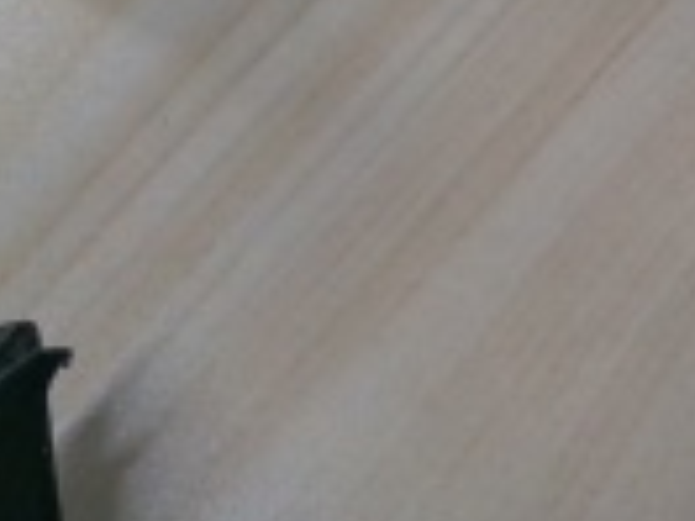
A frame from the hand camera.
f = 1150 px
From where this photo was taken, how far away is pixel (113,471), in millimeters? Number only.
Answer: 107
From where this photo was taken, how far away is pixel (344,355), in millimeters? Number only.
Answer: 111
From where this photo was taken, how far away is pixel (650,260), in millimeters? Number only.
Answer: 115
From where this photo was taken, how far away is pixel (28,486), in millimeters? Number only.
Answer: 85
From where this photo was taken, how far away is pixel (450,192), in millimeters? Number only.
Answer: 119
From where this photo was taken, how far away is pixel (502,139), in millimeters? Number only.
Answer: 122
